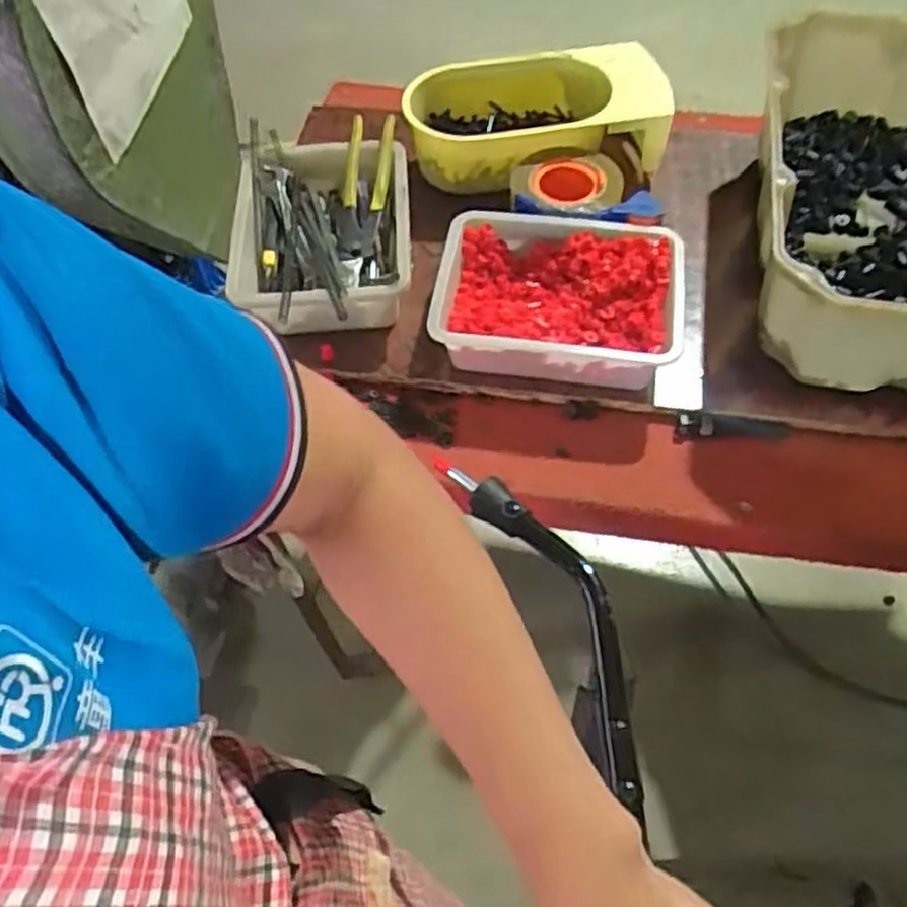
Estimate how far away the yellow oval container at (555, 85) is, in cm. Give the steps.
Edge pixels: (406, 124), (674, 98)
Actual size: about 31.0 cm
Size in the image = sqrt((674 - 406)^2 + (124 - 98)^2) = 269 px
Focal length: about 770 px
Depth = focal length * actual size / size in the image = 770 * 31.0 / 269 = 88.7 cm
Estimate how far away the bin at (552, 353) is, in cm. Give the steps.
Edge pixels: (433, 289), (683, 315)
Actual size: about 25.6 cm
Size in the image = sqrt((683 - 433)^2 + (315 - 289)^2) = 251 px
Depth = focal length * actual size / size in the image = 770 * 25.6 / 251 = 78.5 cm
